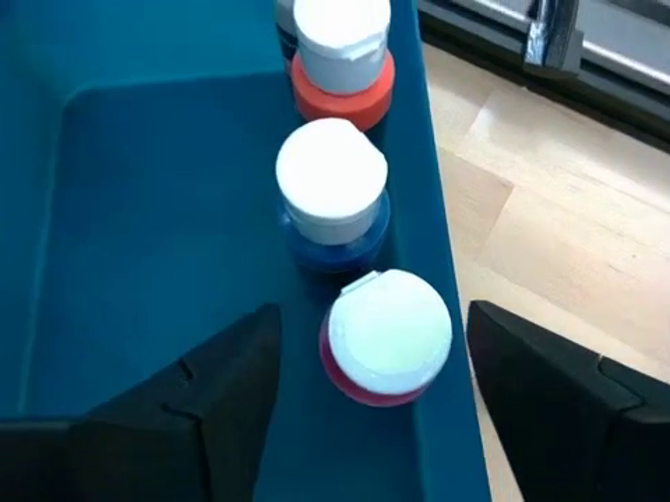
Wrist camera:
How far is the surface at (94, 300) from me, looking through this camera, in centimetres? About 20.8 cm.
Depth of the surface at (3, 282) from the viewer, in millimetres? About 194 mm.
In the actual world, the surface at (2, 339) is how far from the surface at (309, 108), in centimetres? About 16.1 cm.
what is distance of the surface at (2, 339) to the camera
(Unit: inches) About 7.5 in.
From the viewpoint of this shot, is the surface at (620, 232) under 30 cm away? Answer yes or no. Yes.
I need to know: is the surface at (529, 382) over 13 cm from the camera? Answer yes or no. No.
